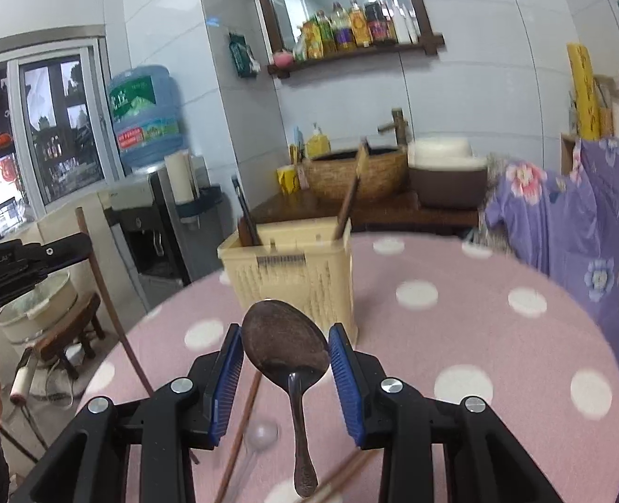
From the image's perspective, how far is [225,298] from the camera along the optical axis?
0.512 m

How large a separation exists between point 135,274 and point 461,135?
4.891ft

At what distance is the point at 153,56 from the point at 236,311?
1.151 meters

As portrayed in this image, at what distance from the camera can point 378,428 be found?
0.064 metres

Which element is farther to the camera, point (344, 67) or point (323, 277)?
point (344, 67)

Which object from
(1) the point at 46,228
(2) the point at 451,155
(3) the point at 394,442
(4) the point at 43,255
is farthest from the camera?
(1) the point at 46,228

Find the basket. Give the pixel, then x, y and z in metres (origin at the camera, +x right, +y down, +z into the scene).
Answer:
(291, 279), at (-0.018, 0.029, 0.297)

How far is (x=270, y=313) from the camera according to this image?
117 mm

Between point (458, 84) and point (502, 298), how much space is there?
946mm

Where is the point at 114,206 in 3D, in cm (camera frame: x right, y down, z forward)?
(-76.9, -18.7, 94.0)

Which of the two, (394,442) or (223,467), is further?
(223,467)

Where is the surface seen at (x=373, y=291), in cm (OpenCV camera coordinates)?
(10.5, 6.4, 45.5)

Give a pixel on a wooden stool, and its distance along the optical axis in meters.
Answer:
(72, 326), 0.460 meters

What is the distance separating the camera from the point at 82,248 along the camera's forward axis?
164 mm

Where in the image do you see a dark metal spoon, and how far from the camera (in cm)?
(287, 344), 11.3 cm

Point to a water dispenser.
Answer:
(156, 232)

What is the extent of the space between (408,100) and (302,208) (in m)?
0.637

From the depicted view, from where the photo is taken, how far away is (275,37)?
1.037m

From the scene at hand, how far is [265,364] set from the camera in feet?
0.361

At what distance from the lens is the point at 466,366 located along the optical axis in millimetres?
276

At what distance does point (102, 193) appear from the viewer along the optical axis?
92.2 cm

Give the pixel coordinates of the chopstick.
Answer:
(104, 293)
